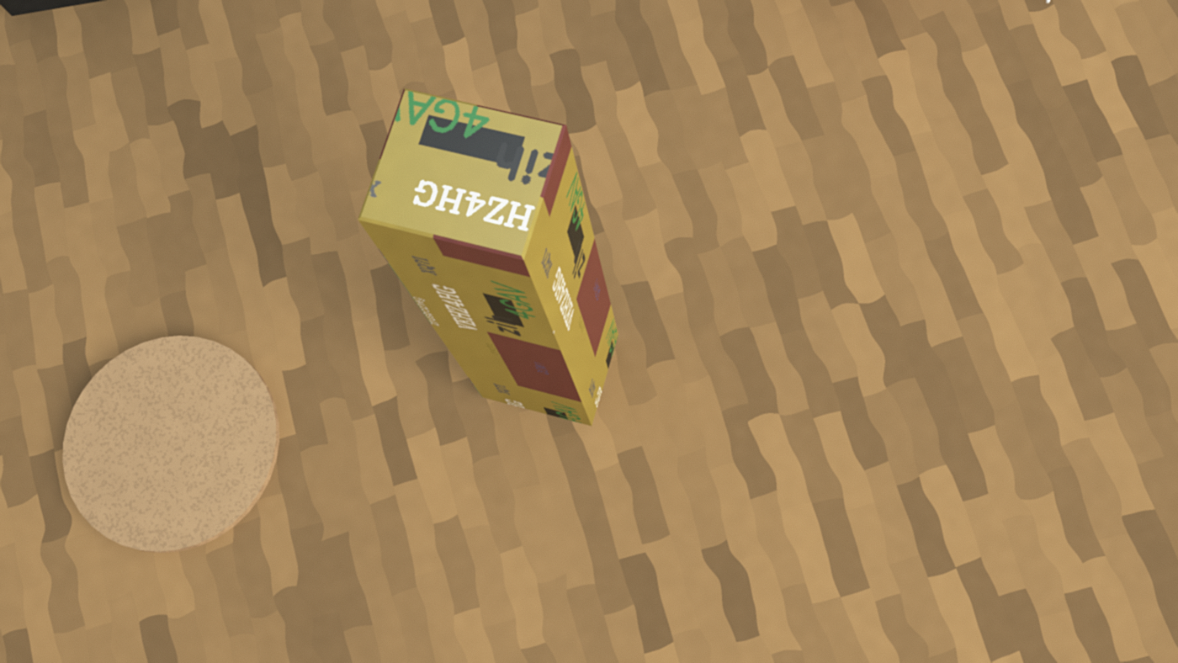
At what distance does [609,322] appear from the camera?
50.4cm

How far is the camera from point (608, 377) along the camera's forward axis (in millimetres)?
531

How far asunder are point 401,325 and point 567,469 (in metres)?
0.090

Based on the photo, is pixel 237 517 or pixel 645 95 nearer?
pixel 237 517

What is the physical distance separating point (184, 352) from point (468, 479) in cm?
12.8

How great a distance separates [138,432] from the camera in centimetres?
53.7

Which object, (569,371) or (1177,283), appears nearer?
(569,371)

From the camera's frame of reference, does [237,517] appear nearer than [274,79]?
Yes

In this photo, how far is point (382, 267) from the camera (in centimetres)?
55.2

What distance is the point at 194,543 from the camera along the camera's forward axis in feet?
1.714

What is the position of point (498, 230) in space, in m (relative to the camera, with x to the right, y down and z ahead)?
(-0.023, -0.026, 0.343)

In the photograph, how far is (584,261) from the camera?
1.388 feet

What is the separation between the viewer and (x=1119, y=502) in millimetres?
499

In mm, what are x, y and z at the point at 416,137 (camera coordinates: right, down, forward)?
(-45, -51, 352)

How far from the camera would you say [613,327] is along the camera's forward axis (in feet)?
1.699

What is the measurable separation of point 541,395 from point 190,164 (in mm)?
196

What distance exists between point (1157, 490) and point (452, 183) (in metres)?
0.304
